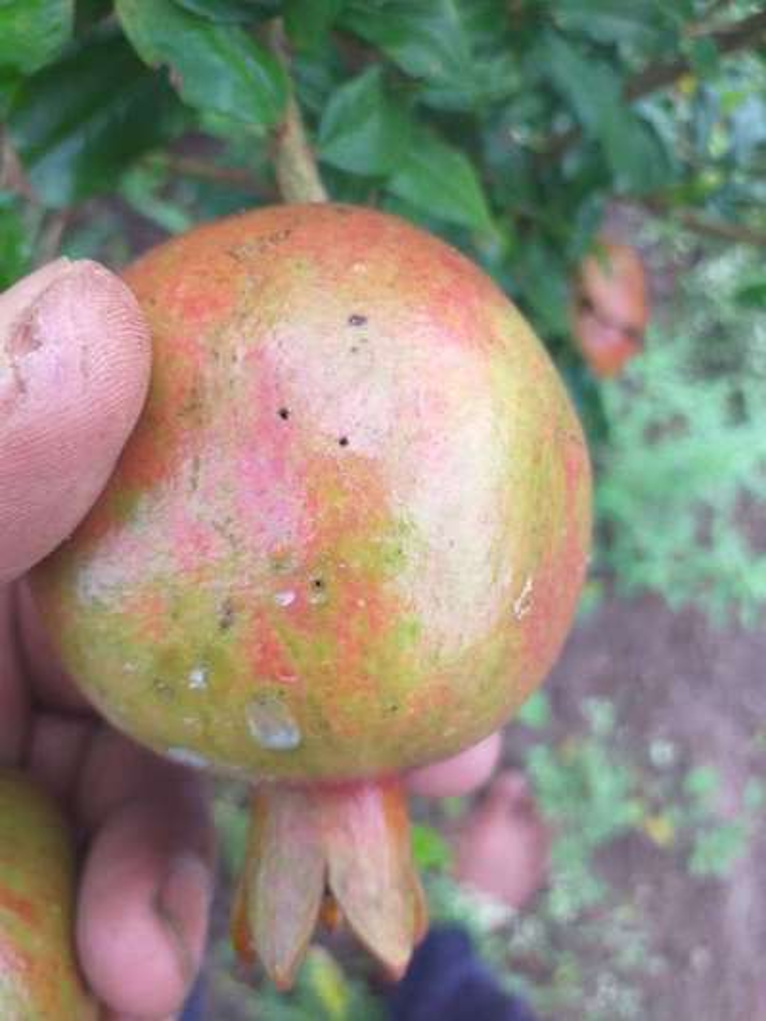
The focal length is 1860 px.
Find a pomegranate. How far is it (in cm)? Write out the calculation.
Position in the image: (324, 544)
Edges: (290, 981), (347, 211)
Size in pixels = √((347 - 290)² + (981 - 211)²) = 772 px
Real size ≈ 8.7 cm
Depth = focal length · real size / size in pixels = 1860 · 8.7 / 772 = 21.0 cm
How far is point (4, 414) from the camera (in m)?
0.200
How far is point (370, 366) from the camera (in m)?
0.207
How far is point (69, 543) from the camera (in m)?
0.216
